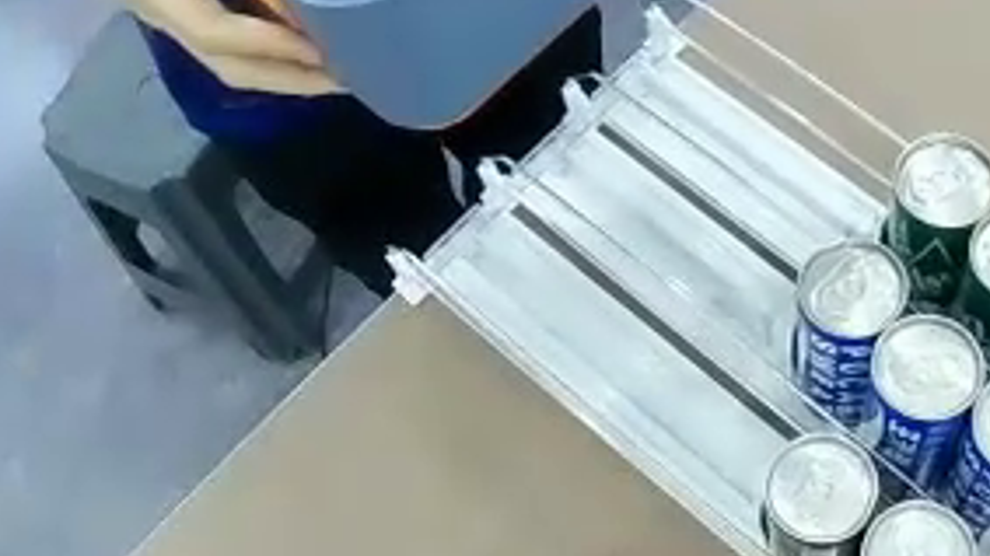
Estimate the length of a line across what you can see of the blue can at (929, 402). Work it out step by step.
True span: about 4.4 cm
Opposite edges: (872, 383), (965, 414)
Span in pixels = sqrt((965 - 872)^2 + (414 - 383)^2) = 98 px
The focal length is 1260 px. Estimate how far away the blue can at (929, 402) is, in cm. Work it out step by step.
Distance = focal length * true span / span in pixels = 1260 * 4.4 / 98 = 56.6 cm
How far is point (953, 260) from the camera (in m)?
0.612
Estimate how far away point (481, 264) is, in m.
0.757
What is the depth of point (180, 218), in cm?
144.9
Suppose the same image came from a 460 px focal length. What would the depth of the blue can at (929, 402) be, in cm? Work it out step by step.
Distance = focal length * true span / span in pixels = 460 * 4.4 / 98 = 20.7 cm
